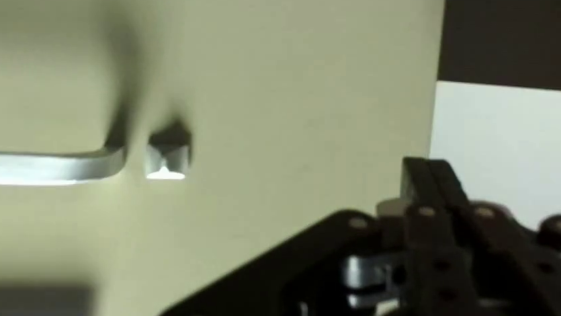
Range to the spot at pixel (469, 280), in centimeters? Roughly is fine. 9 cm
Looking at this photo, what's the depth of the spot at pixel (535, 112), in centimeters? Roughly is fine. 78 cm
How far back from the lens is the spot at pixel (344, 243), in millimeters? 112 mm
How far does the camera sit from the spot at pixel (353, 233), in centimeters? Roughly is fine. 11 cm
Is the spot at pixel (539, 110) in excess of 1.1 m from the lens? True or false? false
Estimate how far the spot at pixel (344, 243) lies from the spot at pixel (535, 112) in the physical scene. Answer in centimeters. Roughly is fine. 78 cm
